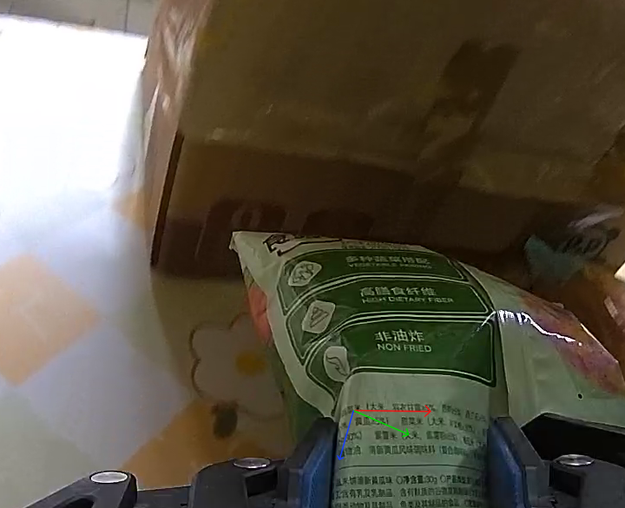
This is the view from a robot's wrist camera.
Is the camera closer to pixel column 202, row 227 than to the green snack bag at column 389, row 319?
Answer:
no
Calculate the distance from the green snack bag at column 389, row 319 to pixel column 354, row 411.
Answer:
approximately 2.8 cm
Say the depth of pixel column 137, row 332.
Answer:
approximately 28.0 cm
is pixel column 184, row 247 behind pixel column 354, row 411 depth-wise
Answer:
yes
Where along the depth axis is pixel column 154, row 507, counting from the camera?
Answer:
approximately 9.5 cm
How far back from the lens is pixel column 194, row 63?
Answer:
approximately 23.1 cm
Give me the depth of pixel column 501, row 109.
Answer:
approximately 26.7 cm
